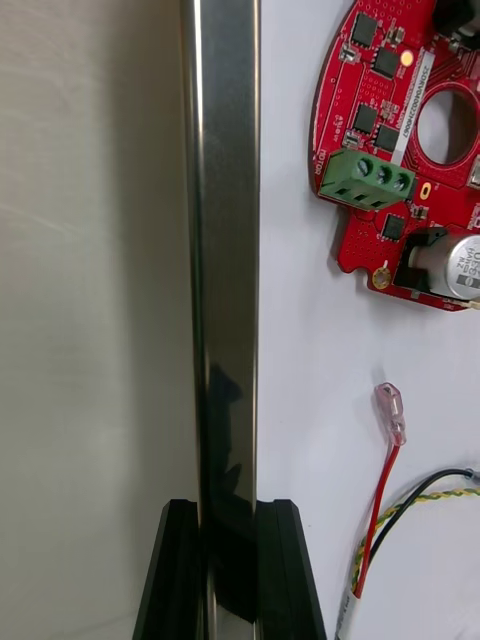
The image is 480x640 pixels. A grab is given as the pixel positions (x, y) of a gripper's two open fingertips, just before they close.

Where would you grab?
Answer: [[346, 240], [379, 124]]

